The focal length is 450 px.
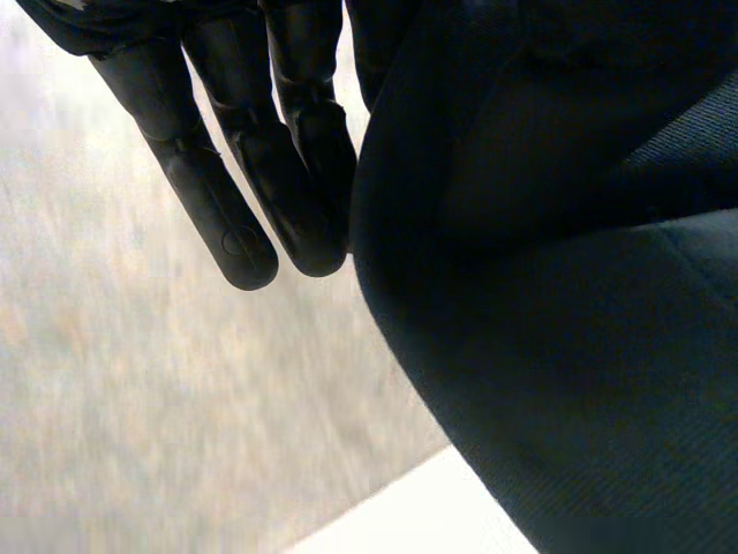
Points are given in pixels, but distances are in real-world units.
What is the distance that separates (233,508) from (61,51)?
2.112 feet

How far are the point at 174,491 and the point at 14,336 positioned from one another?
0.273m

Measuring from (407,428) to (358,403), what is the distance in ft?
0.320

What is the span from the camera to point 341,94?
0.732m

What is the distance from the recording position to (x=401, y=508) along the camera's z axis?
638 mm

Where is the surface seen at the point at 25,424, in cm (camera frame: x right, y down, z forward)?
(-40.8, 17.0, 53.2)

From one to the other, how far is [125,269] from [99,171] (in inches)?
5.19

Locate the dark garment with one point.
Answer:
[554, 290]

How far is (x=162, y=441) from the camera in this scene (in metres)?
0.586

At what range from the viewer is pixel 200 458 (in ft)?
1.977

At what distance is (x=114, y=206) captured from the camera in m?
0.588

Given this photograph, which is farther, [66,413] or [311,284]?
[311,284]

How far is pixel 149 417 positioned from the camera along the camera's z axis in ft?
1.914

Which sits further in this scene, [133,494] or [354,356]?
[354,356]

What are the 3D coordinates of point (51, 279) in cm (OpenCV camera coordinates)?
(-39.3, -0.1, 55.4)

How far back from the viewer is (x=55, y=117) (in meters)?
0.570

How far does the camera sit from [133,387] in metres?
0.579
